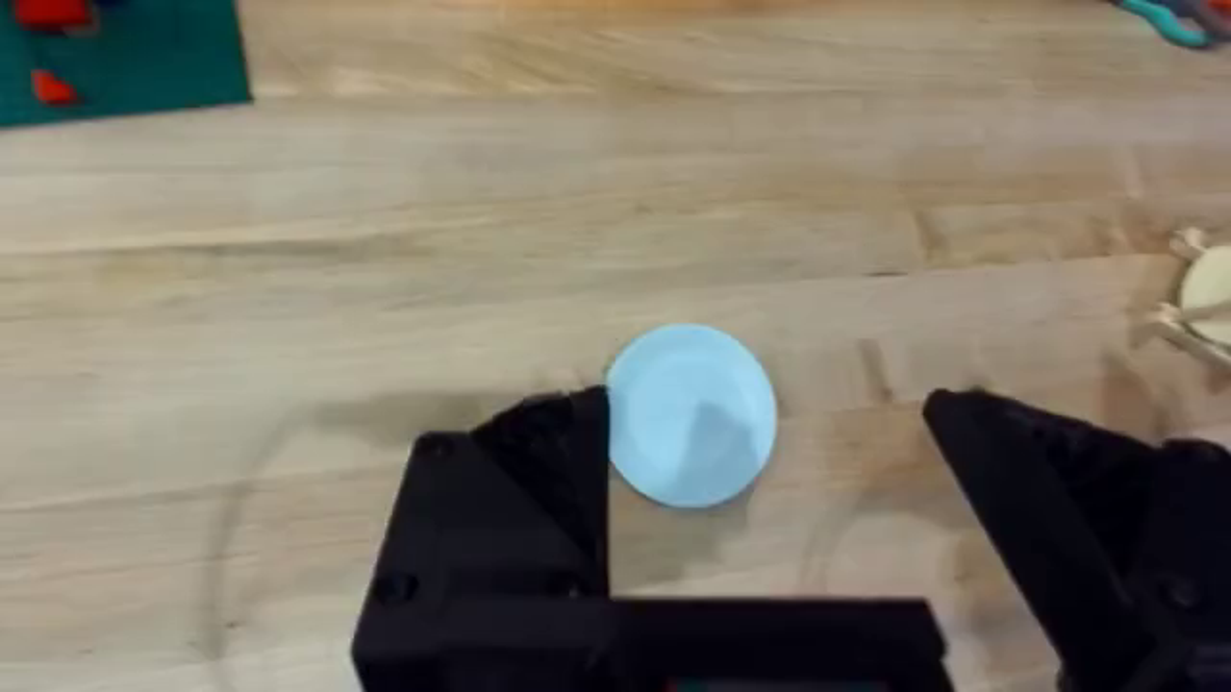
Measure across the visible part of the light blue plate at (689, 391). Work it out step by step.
Real size ≈ 11.4 cm
Edges: (691, 325), (691, 506)
Size in pixels = 506 - 325 = 181 px
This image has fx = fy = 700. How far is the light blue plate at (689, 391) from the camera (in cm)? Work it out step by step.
Depth = focal length × real size / size in pixels = 700 × 11.4 / 181 = 44.1 cm
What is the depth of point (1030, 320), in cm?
51.0
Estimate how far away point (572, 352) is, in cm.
43.8
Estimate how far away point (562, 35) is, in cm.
47.1
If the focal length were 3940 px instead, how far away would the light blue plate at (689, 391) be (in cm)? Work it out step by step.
Depth = focal length × real size / size in pixels = 3940 × 11.4 / 181 = 248.2 cm
